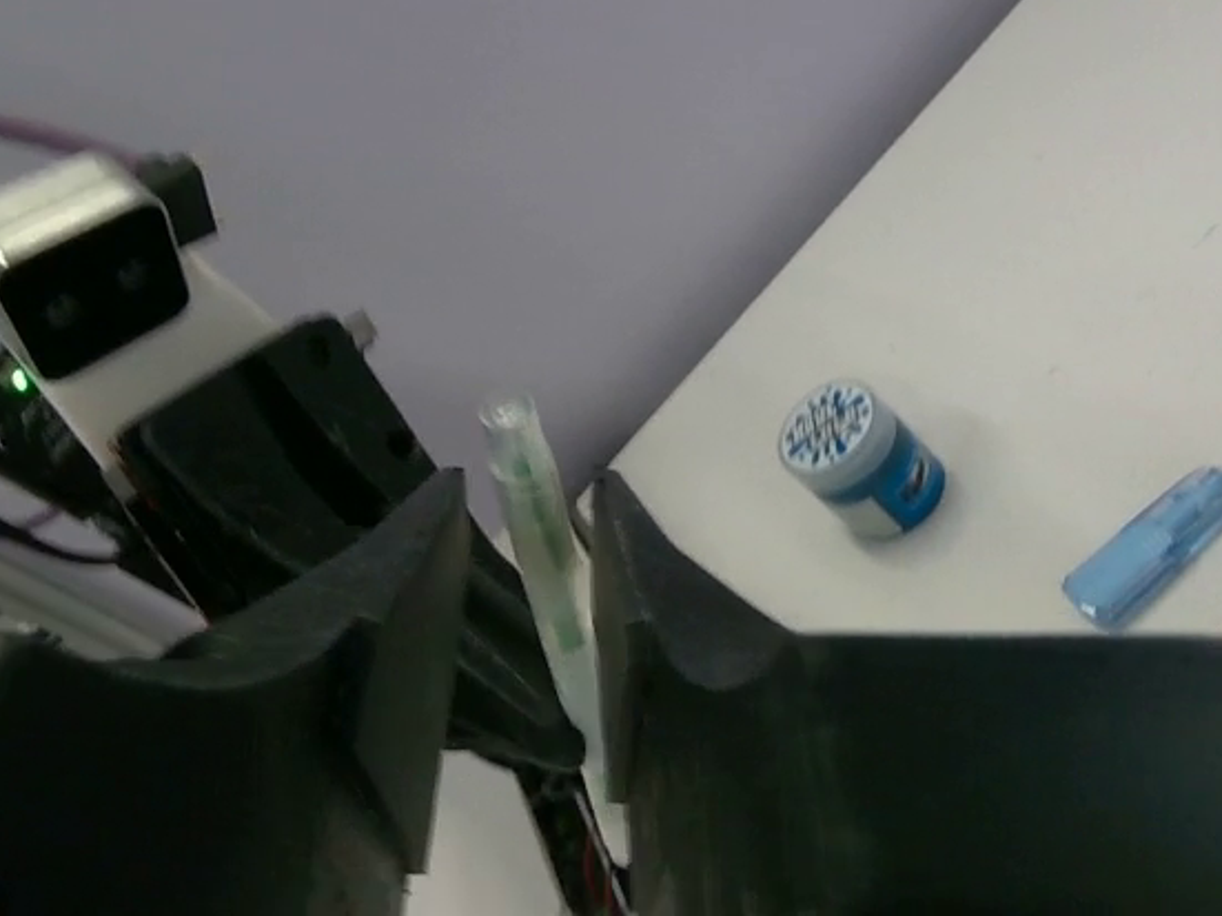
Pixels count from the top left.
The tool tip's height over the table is 31.5 cm.
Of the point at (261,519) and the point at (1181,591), the point at (261,519) is higher.
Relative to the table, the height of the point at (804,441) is 6.9 cm.
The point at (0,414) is 38.7 cm above the table.
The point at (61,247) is 39.8 cm above the table.
